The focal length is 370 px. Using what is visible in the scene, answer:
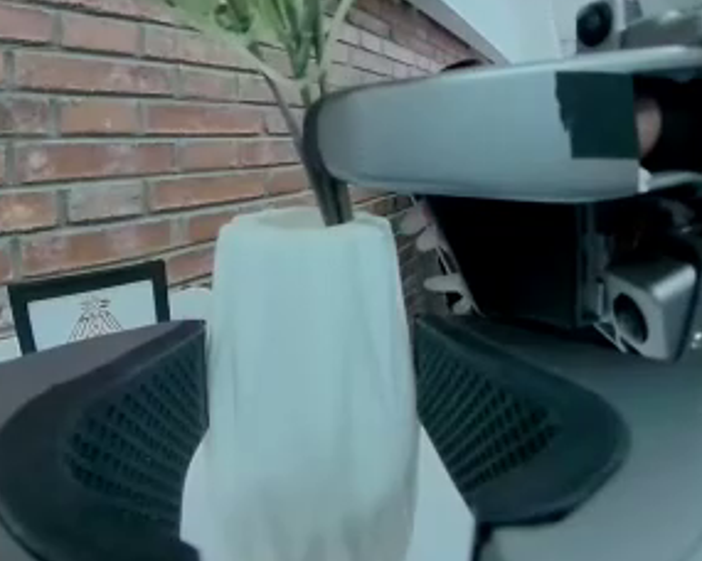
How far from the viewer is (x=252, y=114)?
600 mm

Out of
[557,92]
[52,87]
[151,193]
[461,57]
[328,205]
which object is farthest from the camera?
[461,57]

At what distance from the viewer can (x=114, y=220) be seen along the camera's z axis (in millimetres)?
453

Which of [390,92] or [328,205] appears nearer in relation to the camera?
[390,92]

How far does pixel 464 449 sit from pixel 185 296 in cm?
54.6

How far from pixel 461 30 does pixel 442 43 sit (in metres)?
0.09

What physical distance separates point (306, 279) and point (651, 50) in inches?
3.81

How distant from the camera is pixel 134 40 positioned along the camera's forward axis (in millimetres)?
389

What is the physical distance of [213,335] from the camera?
98mm

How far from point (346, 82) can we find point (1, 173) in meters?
0.74

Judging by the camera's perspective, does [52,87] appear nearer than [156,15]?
Yes

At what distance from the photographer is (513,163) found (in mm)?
73

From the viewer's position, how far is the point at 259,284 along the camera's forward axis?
0.09 metres

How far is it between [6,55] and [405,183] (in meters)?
0.50

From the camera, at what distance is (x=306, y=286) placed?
0.09 meters

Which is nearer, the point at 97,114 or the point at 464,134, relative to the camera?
the point at 464,134

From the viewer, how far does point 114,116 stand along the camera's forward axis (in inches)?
16.05

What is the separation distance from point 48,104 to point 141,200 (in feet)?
0.61

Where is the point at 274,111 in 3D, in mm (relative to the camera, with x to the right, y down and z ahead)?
(-146, -316, 643)

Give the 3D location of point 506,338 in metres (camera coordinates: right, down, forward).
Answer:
(0.035, 0.014, 0.086)

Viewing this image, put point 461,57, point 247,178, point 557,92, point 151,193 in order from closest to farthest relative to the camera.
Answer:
point 557,92
point 151,193
point 247,178
point 461,57

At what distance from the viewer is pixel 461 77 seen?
6.9cm

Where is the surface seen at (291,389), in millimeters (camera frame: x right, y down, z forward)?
(-14, 27, 94)
